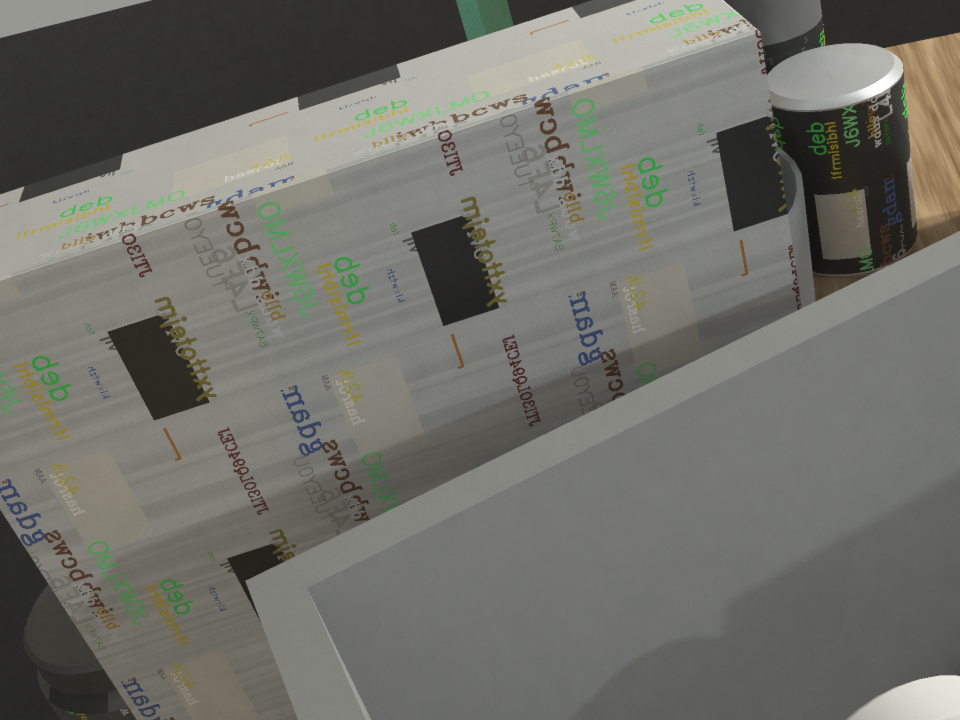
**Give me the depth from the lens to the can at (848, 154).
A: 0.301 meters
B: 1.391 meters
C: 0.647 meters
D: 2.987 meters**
C: 0.647 meters

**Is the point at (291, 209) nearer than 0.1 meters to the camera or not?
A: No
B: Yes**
A: No

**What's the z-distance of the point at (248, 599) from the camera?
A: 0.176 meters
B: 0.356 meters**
B: 0.356 meters

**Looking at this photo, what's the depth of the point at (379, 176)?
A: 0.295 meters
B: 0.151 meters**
A: 0.295 meters

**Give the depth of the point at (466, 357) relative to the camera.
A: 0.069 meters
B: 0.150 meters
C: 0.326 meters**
C: 0.326 meters

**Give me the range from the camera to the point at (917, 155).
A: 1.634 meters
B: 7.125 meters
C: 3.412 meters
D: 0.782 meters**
D: 0.782 meters

